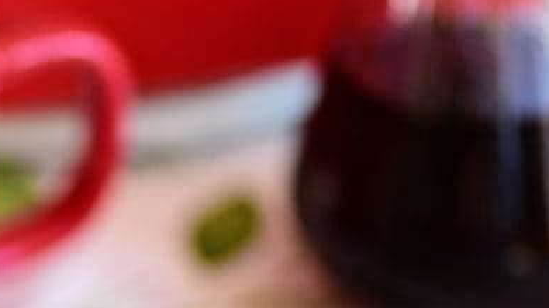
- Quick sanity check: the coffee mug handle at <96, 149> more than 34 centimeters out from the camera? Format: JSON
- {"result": true}
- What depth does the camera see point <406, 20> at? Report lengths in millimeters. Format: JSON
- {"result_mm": 569}
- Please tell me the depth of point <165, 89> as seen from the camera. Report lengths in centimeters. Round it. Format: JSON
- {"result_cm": 65}
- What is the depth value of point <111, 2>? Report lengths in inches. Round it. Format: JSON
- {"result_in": 24}
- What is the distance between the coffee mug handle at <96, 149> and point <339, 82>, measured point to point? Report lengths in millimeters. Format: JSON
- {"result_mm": 59}
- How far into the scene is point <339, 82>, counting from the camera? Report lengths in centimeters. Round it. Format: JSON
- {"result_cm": 58}
